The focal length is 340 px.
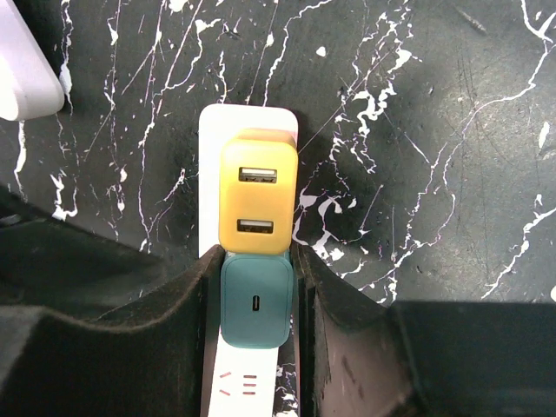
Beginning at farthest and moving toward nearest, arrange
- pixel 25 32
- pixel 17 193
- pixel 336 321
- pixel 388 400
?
pixel 17 193 → pixel 25 32 → pixel 336 321 → pixel 388 400

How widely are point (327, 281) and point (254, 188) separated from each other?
0.041 m

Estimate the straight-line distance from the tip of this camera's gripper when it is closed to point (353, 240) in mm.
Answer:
59

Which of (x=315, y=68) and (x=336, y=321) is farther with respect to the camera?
(x=315, y=68)

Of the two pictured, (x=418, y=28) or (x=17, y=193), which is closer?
(x=418, y=28)

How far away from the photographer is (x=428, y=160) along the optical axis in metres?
0.159

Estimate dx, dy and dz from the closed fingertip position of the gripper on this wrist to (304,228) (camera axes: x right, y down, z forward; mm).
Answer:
(22, -8, 42)

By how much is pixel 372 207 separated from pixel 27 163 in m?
0.249

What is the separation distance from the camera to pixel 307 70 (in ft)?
0.544

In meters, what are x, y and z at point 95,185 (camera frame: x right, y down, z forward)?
(-0.126, -0.018, 0.234)

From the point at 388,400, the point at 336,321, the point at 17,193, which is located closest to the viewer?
the point at 388,400

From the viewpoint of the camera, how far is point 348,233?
0.601 ft

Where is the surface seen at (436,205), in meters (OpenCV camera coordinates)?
(0.076, -0.003, 0.164)

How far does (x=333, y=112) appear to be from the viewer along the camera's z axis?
16.7 cm

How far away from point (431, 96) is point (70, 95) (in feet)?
0.704

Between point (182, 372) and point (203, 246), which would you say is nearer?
point (182, 372)

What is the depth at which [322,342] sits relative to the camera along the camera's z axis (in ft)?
0.238

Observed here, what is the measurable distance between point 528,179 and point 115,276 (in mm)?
209

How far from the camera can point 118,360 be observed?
50mm

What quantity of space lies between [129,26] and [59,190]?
13.1cm

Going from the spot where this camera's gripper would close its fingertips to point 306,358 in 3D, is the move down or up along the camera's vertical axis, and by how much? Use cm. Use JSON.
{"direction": "down", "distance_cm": 2.7}

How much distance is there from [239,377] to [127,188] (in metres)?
0.139

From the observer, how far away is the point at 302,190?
0.606 feet

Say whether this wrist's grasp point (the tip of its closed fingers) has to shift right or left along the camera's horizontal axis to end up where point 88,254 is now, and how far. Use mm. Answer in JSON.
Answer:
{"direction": "left", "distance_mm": 90}

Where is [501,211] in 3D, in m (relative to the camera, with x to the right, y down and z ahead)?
(0.102, 0.000, 0.155)

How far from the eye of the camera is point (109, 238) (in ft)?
0.801

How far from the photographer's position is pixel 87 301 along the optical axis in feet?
0.595
